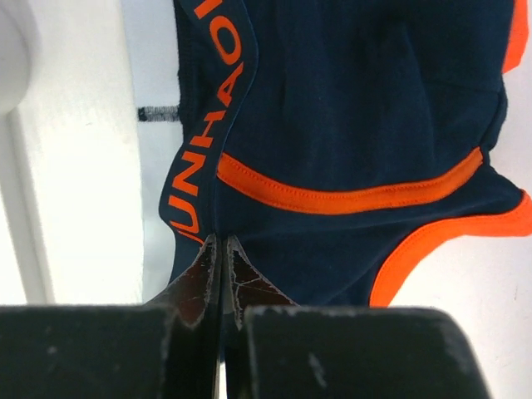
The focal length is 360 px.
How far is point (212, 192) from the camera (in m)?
0.158
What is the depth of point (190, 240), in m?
0.171
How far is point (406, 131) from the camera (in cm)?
16.6
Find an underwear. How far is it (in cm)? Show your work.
Location: (342, 108)
Edge pixels: (178, 152), (489, 152)
Size in pixels = 489 - 178 = 311 px
Actual size ≈ 15.3 cm
Depth = focal length * actual size / size in pixels = 360 * 15.3 / 311 = 17.7 cm
